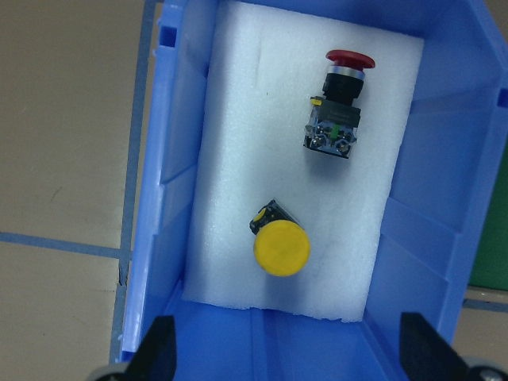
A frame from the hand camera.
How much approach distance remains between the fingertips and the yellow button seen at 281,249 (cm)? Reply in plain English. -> Along where the gripper points, the separation between its tips and the yellow button seen at 281,249 is 8.7 cm.
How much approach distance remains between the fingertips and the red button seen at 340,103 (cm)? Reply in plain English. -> Along where the gripper points, the separation between its tips and the red button seen at 340,103 is 13.3 cm.
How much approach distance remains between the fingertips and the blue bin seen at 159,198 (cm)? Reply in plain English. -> Along where the gripper points, the separation between its tips and the blue bin seen at 159,198 is 5.8 cm.
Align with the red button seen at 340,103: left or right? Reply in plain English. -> Relative to the gripper, the red button seen at 340,103 is on the right.
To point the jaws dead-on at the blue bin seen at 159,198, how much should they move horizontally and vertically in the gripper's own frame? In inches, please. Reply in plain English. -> The alignment correction needed for the blue bin seen at 159,198 in the end effector's frame is 2.7 in to the left and 1.9 in up.
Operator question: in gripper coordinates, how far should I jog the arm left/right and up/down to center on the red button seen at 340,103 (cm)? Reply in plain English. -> Aligning the claw with the red button seen at 340,103 in gripper coordinates takes 5.0 cm to the right and 11.0 cm up.
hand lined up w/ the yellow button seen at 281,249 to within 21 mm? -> yes
